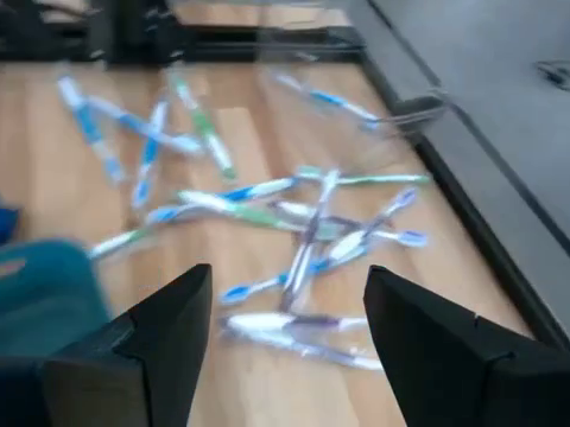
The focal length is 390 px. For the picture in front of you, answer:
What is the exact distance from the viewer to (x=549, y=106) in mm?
2510

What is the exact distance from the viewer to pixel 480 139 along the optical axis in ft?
7.061

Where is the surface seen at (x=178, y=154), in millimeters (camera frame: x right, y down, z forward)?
(-129, -71, 458)

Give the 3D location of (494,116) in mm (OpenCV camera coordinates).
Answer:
(1196, -555, 2308)

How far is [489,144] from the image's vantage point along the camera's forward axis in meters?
2.139

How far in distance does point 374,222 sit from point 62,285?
1.096 feet

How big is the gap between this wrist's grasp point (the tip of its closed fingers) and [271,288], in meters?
0.281

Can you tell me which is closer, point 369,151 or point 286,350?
point 286,350

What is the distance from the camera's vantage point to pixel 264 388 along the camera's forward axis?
32.9 cm

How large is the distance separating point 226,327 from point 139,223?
141 millimetres

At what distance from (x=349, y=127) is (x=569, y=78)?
9.802 ft

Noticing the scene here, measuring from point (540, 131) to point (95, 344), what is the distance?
2761 millimetres

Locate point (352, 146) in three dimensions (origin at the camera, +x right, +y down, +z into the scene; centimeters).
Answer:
(9.1, -9.3, 54.2)

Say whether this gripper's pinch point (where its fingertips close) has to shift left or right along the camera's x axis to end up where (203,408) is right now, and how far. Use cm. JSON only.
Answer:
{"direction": "left", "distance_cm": 6.8}

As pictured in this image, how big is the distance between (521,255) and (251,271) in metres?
0.335

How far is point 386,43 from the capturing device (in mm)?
2537

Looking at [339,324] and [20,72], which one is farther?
[20,72]

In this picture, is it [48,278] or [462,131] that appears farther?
[462,131]

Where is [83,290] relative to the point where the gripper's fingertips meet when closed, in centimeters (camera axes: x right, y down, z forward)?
(-17.6, 4.8, 21.0)

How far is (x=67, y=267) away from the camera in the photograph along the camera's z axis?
0.983 ft

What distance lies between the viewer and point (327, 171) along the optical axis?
0.501 m

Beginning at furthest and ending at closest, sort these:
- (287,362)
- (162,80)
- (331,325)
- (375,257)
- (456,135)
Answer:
1. (456,135)
2. (162,80)
3. (375,257)
4. (331,325)
5. (287,362)

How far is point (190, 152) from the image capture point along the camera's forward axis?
0.464 meters

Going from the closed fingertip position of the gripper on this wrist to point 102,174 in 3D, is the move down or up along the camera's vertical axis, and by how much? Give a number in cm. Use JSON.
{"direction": "up", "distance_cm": 6.2}

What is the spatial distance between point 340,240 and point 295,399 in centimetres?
16.7

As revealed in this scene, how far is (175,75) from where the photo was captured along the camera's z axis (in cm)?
54.2

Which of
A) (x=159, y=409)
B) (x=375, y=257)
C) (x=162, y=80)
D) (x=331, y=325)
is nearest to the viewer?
(x=159, y=409)
